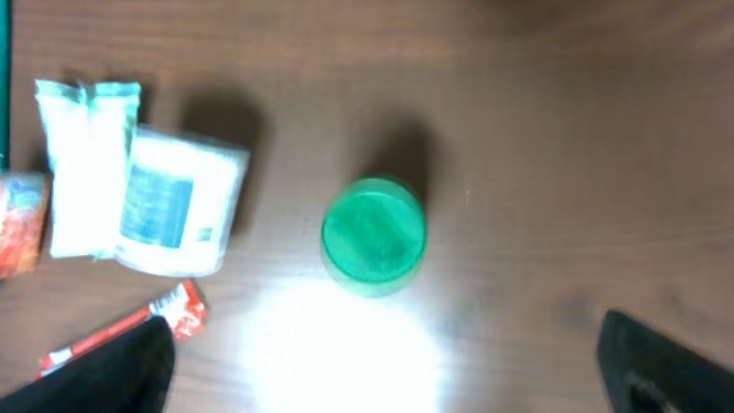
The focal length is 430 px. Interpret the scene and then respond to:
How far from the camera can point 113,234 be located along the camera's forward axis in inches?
13.93

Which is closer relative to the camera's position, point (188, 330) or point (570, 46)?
point (570, 46)

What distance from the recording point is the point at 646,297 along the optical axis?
0.329 m

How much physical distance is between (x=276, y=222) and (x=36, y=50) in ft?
0.828

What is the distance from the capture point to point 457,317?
1.139 ft

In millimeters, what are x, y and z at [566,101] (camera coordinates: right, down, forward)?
(153, -80, 320)

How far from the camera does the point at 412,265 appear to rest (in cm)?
26.3

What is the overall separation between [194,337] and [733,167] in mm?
454

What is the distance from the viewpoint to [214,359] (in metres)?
0.374

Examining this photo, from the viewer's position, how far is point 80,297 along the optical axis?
1.250 feet

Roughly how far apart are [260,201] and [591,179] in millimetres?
264

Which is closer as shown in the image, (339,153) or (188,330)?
(339,153)

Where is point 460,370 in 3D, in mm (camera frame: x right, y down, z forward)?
(77, 134, 352)

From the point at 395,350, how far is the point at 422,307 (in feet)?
0.141

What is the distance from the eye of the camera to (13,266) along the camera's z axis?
0.356m

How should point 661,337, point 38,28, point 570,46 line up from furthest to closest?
1. point 38,28
2. point 570,46
3. point 661,337

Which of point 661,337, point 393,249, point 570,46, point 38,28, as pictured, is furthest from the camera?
point 38,28

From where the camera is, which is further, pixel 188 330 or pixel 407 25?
pixel 188 330

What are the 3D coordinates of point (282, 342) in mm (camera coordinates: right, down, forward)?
(-71, 115, 366)

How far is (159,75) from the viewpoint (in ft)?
1.156

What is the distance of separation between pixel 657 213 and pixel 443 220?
0.165 metres

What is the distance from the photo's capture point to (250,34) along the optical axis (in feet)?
1.118

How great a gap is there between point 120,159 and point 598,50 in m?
0.377
